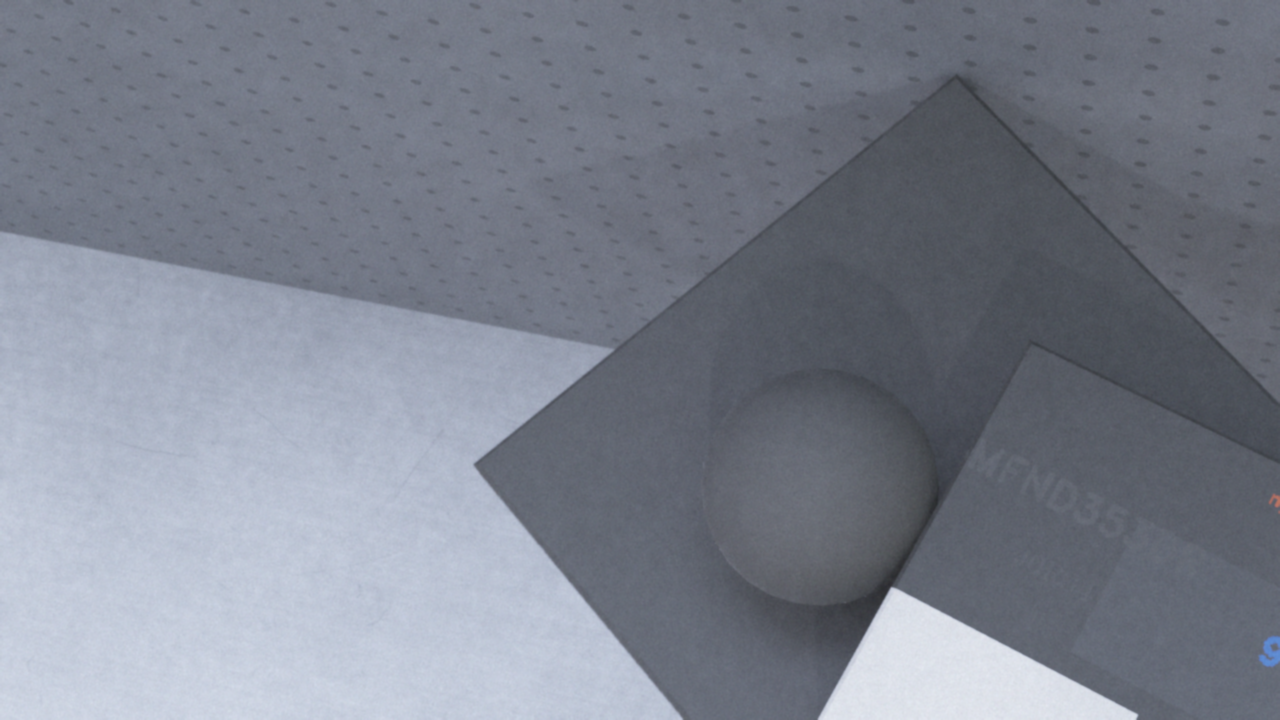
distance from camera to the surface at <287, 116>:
59.9 cm
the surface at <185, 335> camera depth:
72.5 cm
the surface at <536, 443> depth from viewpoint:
47.6 cm
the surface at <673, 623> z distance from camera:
46.2 cm
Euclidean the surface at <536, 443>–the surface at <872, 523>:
7.5 cm
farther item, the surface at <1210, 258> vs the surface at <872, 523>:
the surface at <1210, 258>
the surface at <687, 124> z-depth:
54.6 cm
